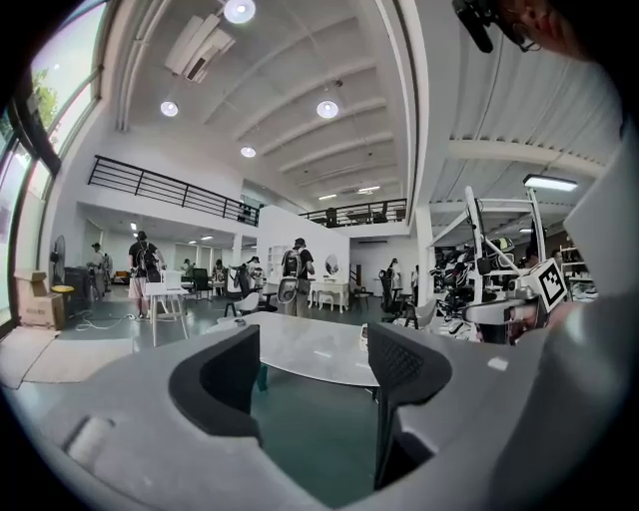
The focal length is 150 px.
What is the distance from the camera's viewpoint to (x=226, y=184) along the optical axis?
5177 millimetres

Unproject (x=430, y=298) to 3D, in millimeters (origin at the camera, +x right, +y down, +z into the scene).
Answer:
(2076, 900, 2384)

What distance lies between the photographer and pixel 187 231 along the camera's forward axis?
4758 mm

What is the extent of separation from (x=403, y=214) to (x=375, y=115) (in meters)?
3.93

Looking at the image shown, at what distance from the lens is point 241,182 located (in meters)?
5.78

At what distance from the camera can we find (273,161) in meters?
7.05

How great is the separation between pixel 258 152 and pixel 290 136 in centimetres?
191.0

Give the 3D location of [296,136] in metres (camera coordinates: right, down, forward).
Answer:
(-0.988, -4.796, 5.373)

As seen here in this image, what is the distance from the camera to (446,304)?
4.094ft

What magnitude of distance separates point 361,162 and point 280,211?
4862 mm

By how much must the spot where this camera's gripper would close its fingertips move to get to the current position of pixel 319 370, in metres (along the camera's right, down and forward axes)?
(-0.011, 0.494, 0.472)

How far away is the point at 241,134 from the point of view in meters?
4.85

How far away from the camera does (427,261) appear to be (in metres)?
2.51

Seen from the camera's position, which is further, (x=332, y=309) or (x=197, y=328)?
(x=332, y=309)

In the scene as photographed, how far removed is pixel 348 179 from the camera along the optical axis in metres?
8.30

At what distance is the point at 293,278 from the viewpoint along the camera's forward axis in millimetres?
2349

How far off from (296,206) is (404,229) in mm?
6674

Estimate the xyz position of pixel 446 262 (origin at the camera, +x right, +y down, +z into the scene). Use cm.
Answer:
(152.3, 14.5, 149.7)

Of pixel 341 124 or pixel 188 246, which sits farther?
pixel 188 246

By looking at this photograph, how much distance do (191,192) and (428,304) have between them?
6.75m

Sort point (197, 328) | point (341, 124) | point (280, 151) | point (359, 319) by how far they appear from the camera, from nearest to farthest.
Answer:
point (197, 328)
point (359, 319)
point (341, 124)
point (280, 151)

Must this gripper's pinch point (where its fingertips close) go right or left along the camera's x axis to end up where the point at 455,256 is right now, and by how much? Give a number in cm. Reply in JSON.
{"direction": "right", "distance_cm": 162.0}

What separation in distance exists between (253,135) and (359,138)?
15.003ft

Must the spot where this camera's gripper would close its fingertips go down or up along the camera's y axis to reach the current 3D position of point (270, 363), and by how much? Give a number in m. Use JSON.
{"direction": "down", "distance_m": 0.486}

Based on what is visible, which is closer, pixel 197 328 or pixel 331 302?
pixel 197 328

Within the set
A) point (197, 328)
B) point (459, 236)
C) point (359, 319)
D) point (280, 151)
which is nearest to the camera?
point (459, 236)

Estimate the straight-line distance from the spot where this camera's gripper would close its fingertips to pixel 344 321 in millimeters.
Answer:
3503
